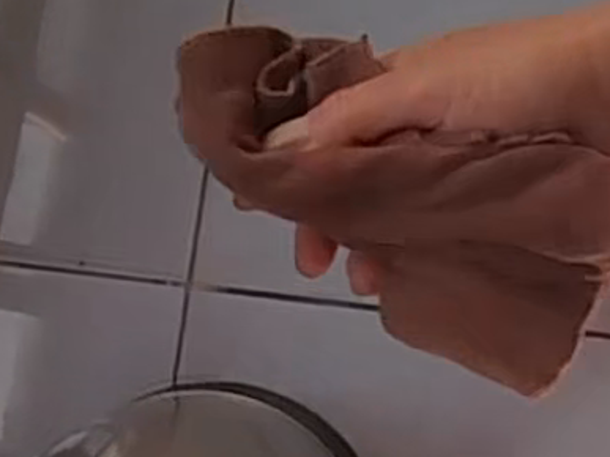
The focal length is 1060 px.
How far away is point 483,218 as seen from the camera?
336 mm

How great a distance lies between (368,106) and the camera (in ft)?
1.138

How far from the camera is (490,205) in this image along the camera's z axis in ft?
1.100

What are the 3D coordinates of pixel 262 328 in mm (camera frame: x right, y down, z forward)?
(-21, 49, 519)

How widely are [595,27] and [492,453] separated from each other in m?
0.243

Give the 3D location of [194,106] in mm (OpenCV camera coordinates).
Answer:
(-36, -40, 347)

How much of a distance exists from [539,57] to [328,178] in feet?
0.256

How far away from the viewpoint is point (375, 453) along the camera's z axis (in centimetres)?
50.6

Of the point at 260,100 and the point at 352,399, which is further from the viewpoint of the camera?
the point at 352,399

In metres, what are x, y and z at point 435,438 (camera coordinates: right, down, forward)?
(0.063, 0.101, 0.507)

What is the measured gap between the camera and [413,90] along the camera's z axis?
1.119 ft

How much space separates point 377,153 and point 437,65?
0.035 meters

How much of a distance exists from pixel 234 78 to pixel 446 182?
78 millimetres

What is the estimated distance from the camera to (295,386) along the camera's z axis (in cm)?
51.5

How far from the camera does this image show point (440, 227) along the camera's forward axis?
343 mm

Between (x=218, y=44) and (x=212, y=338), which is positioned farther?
(x=212, y=338)

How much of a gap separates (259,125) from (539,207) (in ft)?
0.320

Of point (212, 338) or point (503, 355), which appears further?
point (212, 338)

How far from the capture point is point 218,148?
1.144ft

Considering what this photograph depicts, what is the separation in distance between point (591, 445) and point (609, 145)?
8.11 inches

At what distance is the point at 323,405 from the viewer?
510 millimetres
